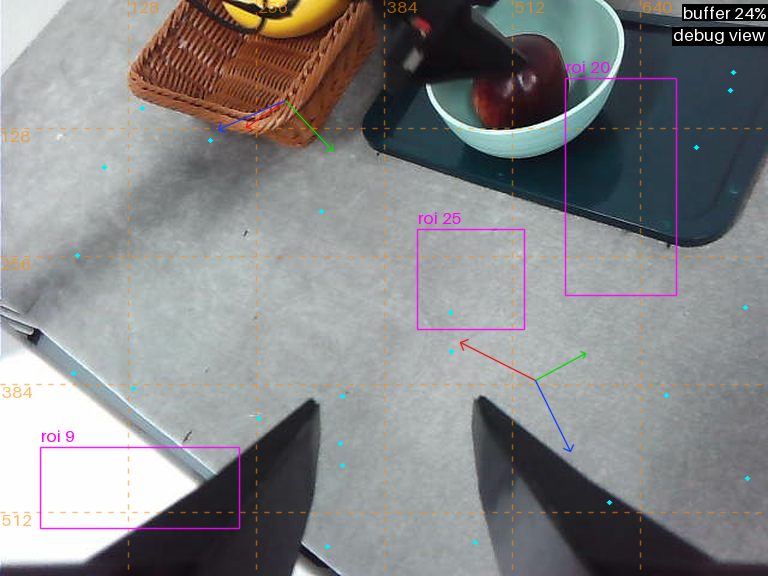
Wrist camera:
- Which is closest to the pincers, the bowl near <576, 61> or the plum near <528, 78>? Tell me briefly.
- The answer is the plum.
